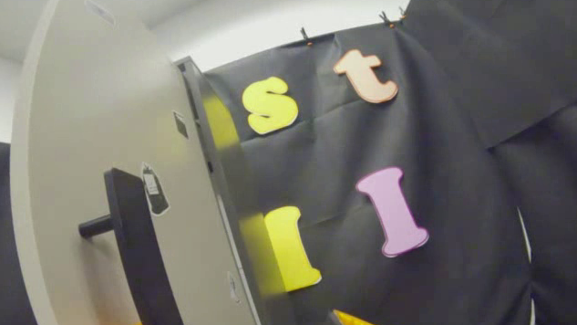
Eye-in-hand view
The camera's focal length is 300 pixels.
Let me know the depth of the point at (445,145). 97.3 cm
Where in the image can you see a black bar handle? (149,289)
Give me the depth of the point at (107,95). 19.6 cm
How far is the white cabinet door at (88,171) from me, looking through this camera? 14.0 cm
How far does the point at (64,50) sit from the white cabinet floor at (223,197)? Not in frame
